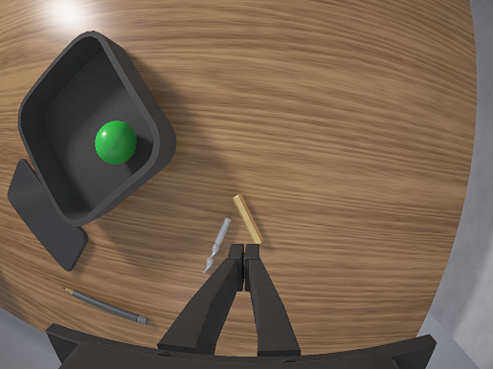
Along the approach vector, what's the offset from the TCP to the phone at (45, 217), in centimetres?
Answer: 7.9 centimetres.
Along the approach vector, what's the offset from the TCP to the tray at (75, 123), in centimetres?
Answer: 8.3 centimetres.
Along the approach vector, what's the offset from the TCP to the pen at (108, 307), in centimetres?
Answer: 8.2 centimetres.
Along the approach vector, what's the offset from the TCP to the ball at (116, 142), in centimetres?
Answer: 4.7 centimetres.
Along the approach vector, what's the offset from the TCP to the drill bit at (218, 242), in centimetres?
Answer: 8.3 centimetres.
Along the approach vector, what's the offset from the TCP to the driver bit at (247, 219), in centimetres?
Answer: 8.1 centimetres.
